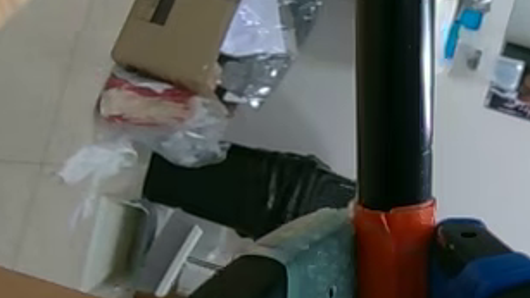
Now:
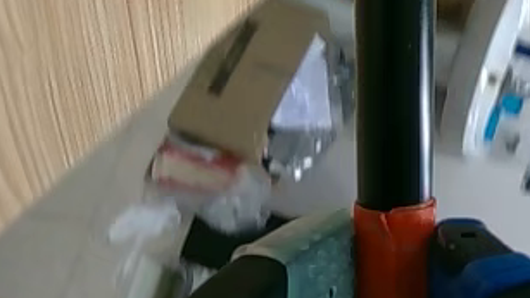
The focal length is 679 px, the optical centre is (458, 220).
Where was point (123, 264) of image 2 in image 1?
[82, 205]
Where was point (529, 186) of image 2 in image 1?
[492, 104]
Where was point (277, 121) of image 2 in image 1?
[227, 49]
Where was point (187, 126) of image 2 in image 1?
[133, 60]
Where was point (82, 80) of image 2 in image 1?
out of view
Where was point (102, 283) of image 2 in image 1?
[61, 226]
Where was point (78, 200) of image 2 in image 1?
[24, 142]
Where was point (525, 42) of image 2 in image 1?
out of view
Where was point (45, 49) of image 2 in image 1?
out of view
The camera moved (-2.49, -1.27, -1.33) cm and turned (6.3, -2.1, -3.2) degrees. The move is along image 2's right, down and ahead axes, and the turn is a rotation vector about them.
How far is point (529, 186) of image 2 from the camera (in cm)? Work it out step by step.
In image 1: (492, 104)
Lens distortion: small
With the camera's turn undone = (492, 104) rotated by (-6.3, 2.1, 3.2) degrees = (521, 182)
Shift in x = 521 − 529 = -8 px, too small to triangulate
Estimated depth ≈ 228.1 cm
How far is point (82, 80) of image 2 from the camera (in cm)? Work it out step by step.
In image 1: out of view, so can't triangulate
Estimated depth ≈ 25.1 cm
